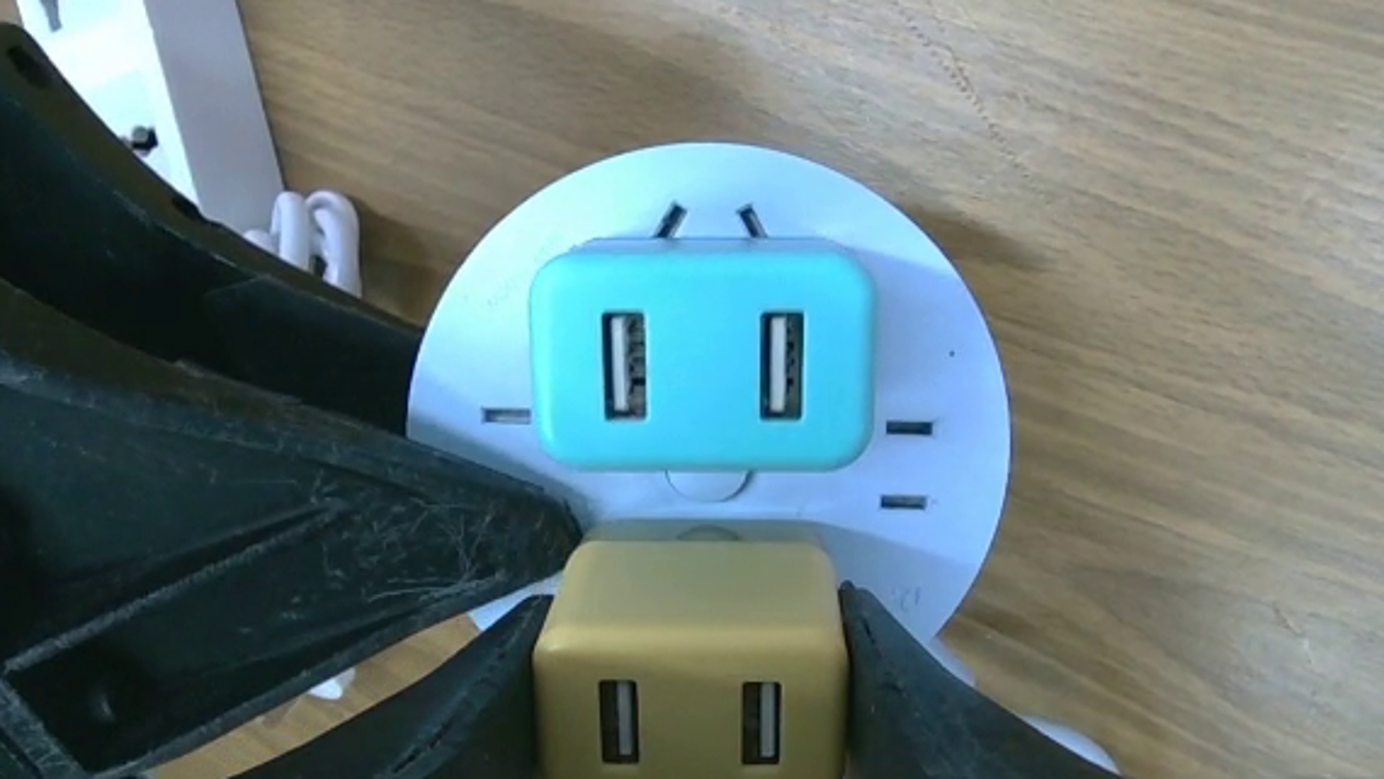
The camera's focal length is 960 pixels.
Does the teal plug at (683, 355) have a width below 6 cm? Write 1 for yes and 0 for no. 1
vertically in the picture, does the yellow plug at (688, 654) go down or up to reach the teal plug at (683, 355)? up
